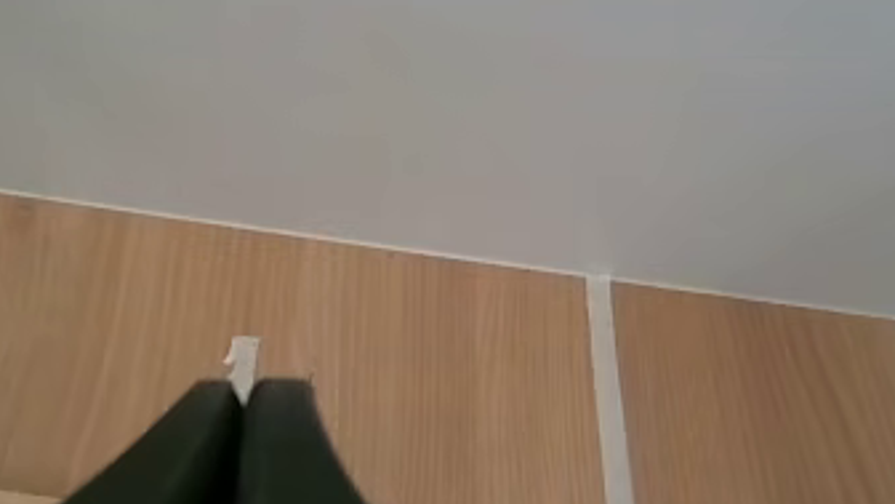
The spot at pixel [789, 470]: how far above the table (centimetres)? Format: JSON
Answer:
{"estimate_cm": 0.0}
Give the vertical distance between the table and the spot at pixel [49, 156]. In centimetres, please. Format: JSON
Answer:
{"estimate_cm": 3.2}
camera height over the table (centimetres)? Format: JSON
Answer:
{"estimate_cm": 40.0}
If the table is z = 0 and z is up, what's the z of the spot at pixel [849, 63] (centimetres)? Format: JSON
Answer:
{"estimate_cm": 16.3}
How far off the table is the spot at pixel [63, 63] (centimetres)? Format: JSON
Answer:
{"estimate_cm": 9.8}
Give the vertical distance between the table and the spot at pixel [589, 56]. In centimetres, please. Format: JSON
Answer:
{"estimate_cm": 14.6}
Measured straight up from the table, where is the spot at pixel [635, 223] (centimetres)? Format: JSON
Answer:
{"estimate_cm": 4.7}
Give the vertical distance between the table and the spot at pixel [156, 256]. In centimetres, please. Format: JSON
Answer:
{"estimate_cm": 0.0}
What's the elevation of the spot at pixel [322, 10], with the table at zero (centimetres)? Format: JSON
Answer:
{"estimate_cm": 14.9}
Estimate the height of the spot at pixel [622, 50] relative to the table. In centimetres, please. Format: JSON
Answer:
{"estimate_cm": 15.2}
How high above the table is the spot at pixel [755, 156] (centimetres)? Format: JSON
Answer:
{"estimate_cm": 10.3}
